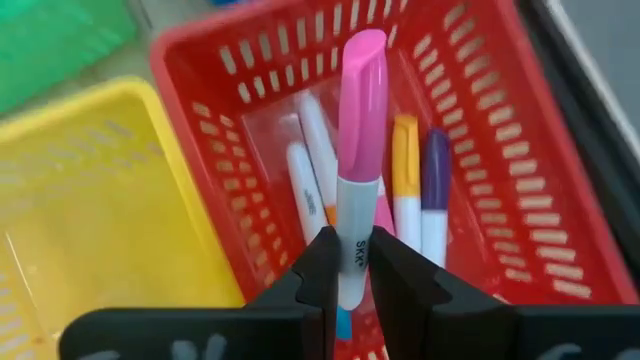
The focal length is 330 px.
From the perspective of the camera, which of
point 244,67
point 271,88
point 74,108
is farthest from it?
point 271,88

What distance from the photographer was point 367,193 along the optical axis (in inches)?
3.52

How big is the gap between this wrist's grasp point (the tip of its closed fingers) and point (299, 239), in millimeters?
47

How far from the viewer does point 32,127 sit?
3.60 inches

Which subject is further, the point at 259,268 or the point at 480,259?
the point at 480,259

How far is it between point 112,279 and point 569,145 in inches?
7.37

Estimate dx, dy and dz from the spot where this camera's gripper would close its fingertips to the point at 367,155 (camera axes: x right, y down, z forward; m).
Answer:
(0.001, -0.025, -0.026)

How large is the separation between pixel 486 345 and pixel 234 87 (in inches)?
4.76

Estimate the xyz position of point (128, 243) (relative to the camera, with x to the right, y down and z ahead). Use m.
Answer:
(-0.087, 0.028, 0.145)

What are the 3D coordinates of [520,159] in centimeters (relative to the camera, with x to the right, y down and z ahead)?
(7.4, -0.9, 12.0)

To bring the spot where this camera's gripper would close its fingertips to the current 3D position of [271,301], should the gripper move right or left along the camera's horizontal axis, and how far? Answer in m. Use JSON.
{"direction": "left", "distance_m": 0.020}

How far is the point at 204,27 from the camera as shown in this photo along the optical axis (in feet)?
0.32

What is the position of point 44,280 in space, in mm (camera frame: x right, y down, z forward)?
(-123, 44, 143)

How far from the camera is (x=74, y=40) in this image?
12.2cm

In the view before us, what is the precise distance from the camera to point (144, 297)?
0.14m

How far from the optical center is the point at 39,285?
0.14m

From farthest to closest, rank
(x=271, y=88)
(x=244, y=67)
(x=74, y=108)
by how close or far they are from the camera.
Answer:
(x=271, y=88), (x=244, y=67), (x=74, y=108)

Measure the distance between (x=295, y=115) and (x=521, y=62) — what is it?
9.1 centimetres

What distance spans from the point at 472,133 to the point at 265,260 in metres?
0.10

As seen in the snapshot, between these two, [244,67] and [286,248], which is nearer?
[244,67]

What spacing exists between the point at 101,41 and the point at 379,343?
17.9 centimetres

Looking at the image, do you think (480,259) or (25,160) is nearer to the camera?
(25,160)

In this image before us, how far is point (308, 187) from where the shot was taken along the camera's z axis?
0.14 metres

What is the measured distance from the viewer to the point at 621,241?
0.15 metres

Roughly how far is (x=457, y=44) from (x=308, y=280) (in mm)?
110

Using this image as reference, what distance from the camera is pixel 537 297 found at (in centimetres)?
13.5

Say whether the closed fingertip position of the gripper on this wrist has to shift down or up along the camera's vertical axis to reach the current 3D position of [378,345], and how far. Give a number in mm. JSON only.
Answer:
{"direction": "down", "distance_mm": 56}
